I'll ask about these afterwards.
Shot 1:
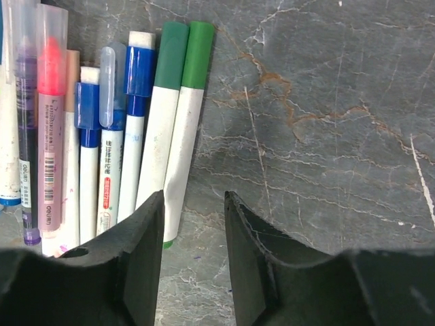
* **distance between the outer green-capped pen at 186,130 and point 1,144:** 10 cm
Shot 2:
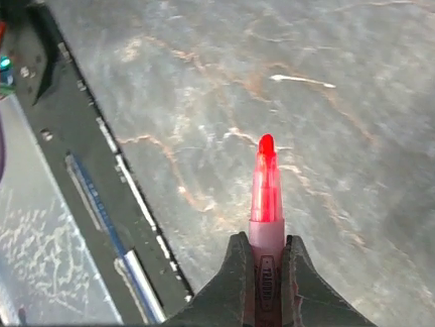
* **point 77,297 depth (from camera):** 45 cm
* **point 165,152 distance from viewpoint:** 28 cm
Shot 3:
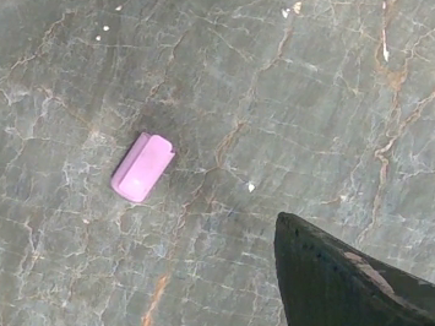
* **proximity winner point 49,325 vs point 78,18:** point 78,18
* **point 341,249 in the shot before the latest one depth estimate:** 19 cm
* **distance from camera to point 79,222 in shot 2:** 40 cm
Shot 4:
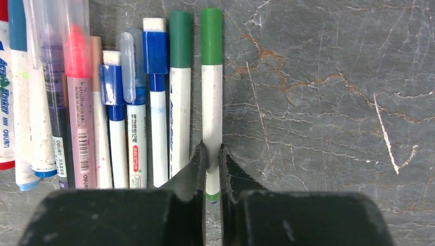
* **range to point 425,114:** 15 cm
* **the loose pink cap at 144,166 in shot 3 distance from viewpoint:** 31 cm
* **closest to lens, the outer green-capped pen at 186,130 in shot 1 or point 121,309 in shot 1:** point 121,309 in shot 1
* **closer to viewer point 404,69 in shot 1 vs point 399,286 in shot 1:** point 399,286 in shot 1
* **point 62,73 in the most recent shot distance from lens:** 12 cm
